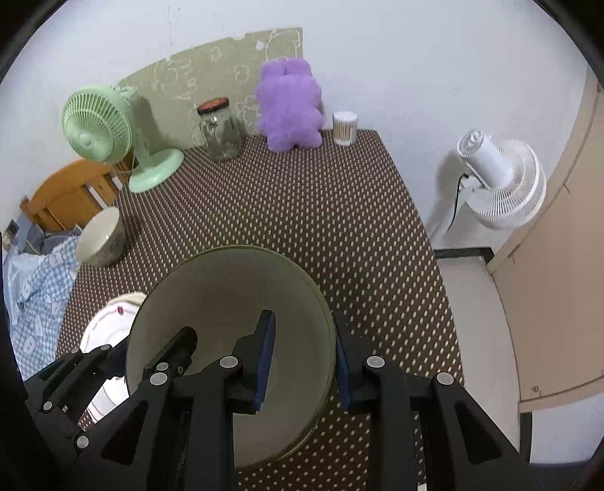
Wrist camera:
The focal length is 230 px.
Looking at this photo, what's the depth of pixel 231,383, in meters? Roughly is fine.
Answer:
Approx. 0.07 meters
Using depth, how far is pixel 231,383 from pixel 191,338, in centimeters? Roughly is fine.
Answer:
Approx. 8 centimeters
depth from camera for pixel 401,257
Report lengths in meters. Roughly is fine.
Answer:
Approx. 0.31 meters
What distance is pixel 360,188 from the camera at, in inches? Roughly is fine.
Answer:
Approx. 16 inches
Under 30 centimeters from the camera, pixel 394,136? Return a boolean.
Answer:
False
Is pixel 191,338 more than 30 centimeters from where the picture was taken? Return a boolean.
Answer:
False
